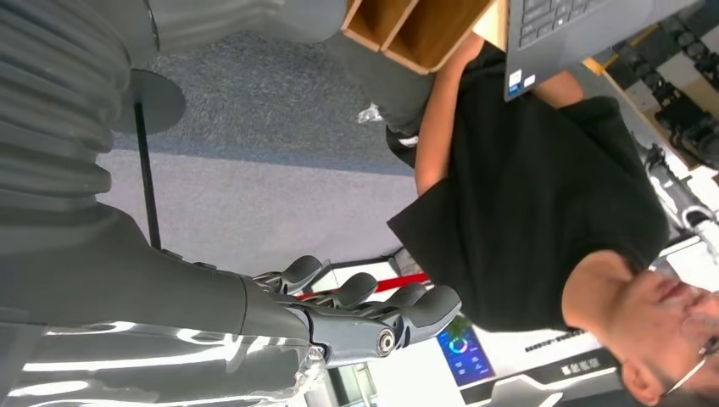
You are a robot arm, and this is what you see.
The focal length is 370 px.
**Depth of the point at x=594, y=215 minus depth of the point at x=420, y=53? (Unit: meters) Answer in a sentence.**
Relative to the camera, the point at x=594, y=215 is deeper than the point at x=420, y=53 by 0.369 m.

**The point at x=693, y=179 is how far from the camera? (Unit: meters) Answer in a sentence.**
The camera is separated from the point at x=693, y=179 by 1.558 m.

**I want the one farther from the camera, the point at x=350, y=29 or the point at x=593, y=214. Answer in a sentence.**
Between the point at x=350, y=29 and the point at x=593, y=214, the object deeper in the scene is the point at x=593, y=214.

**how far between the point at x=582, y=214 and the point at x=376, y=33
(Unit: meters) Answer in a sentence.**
The distance of the point at x=582, y=214 from the point at x=376, y=33 is about 0.525 m.

